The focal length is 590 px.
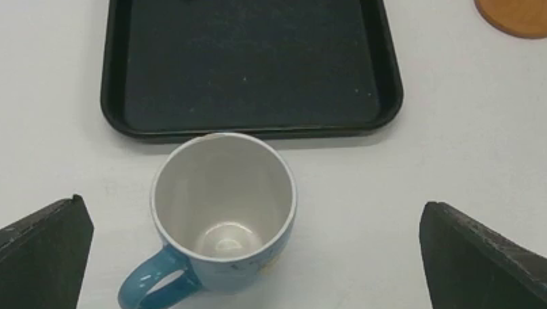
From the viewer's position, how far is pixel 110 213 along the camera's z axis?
0.436 metres

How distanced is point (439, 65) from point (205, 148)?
0.848ft

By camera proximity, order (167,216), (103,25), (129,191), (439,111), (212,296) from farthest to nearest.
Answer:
(103,25) → (439,111) → (129,191) → (212,296) → (167,216)

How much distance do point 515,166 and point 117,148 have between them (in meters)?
0.315

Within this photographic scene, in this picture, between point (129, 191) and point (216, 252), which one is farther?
point (129, 191)

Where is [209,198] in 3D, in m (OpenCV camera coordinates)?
(-0.042, 0.029, 0.393)

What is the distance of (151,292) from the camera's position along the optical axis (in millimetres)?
339

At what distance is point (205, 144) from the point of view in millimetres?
350

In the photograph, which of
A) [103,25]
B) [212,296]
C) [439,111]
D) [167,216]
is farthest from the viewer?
[103,25]

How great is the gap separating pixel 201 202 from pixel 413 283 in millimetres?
160

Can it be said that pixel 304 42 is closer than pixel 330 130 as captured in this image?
No

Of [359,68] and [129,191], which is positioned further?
[359,68]

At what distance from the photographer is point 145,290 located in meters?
0.328

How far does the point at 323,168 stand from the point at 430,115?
0.105 meters

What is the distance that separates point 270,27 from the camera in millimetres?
528

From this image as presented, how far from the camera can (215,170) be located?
371 mm

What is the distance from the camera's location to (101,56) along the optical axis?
1.660 feet

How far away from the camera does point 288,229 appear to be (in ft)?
1.080

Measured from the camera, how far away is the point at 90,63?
50.2cm

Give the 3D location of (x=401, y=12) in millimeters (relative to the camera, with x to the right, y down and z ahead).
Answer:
(118, -132, 544)

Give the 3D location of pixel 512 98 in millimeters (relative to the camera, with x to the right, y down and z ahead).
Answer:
(204, -48, 501)

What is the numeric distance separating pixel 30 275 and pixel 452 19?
1.646ft
